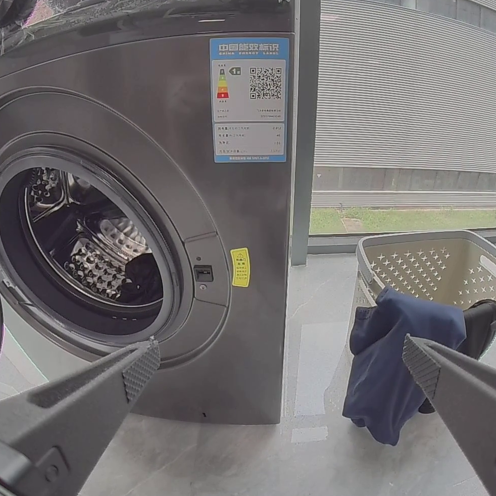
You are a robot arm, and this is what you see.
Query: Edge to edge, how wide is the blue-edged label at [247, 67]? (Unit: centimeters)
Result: 6.5 cm
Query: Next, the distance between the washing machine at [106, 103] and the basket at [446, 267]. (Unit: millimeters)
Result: 829 mm
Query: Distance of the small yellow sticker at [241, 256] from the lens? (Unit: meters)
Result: 0.280 m
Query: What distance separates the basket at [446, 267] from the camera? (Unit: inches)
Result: 26.0 in
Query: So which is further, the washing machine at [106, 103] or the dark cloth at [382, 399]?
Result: the dark cloth
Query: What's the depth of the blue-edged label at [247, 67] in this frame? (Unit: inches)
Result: 7.9 in
